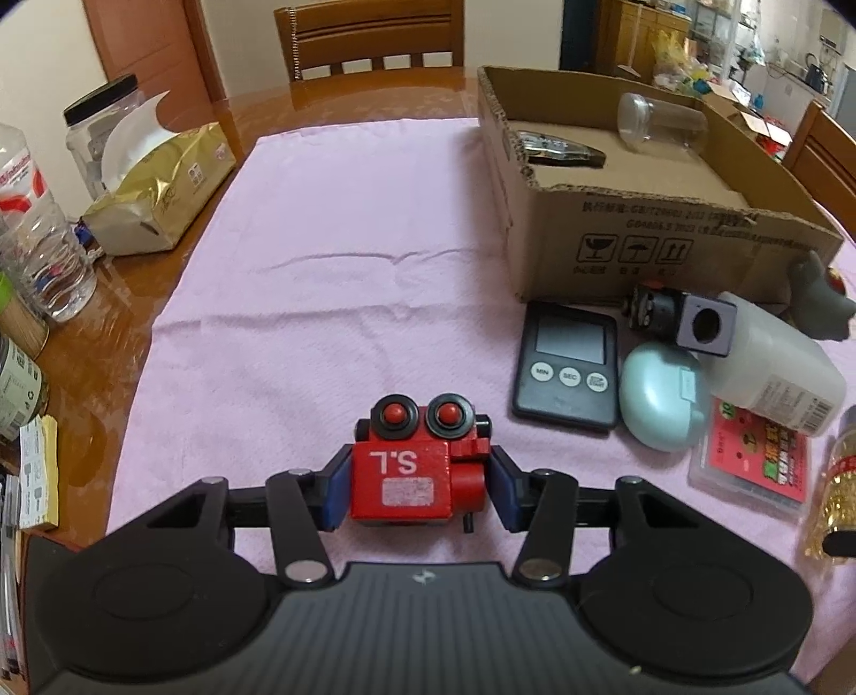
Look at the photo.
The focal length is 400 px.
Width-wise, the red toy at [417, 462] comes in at 4.7 centimeters.
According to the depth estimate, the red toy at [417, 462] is 13.3 centimeters from the camera.
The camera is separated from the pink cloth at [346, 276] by 23.7 centimeters.
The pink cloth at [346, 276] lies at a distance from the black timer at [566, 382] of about 14.2 centimeters.
